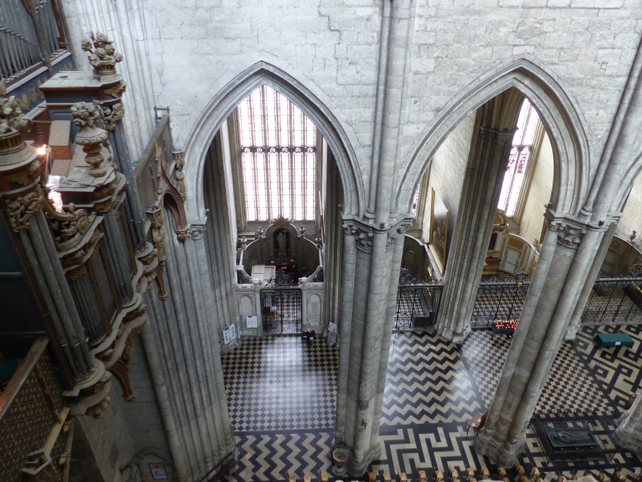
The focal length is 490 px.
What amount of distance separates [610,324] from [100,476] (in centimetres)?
1266

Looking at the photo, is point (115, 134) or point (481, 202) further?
point (481, 202)

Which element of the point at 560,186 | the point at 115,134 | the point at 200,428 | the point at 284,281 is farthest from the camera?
the point at 284,281

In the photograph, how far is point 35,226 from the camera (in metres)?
2.59

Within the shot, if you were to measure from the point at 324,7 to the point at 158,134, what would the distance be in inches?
91.9

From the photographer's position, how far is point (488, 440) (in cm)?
917

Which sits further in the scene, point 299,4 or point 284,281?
point 284,281

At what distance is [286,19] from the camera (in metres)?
5.61

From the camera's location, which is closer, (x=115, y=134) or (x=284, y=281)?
(x=115, y=134)

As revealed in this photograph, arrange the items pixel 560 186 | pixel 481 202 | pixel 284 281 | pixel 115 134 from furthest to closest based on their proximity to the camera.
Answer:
pixel 284 281
pixel 481 202
pixel 560 186
pixel 115 134

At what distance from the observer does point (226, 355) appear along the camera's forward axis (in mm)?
11758

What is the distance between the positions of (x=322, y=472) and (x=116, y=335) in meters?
4.78

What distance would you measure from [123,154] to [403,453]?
7935 millimetres

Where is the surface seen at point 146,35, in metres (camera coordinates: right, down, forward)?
(-2.00, -2.35, 5.66)

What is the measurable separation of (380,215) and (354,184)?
0.53 meters

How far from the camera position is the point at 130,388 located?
13.0 ft

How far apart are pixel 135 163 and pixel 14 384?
3353mm

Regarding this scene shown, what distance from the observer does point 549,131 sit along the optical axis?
20.9 ft

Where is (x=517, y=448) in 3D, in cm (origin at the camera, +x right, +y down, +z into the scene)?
(361, 380, 905)

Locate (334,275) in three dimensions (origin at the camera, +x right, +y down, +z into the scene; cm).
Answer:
(30, 78, 1114)

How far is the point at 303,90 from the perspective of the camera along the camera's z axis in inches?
235

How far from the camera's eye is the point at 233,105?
613 cm

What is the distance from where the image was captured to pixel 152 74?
19.2 feet
